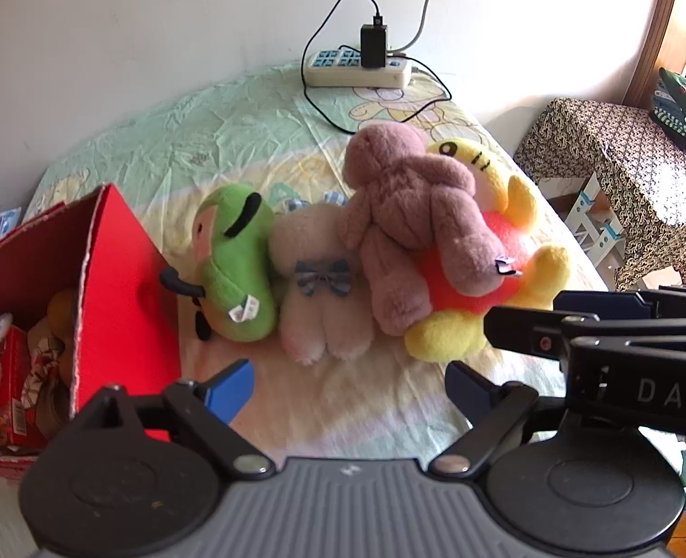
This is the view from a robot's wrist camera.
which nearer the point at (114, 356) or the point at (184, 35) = the point at (114, 356)
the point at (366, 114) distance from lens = 42.3 cm
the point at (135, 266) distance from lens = 22.0 cm
